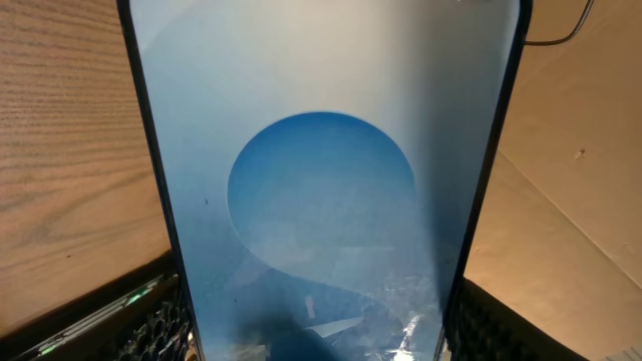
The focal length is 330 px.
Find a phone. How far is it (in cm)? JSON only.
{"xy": [324, 104], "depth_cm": 6.6}
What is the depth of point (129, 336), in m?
0.064
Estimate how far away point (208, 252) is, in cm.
7.9
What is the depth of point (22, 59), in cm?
11.4
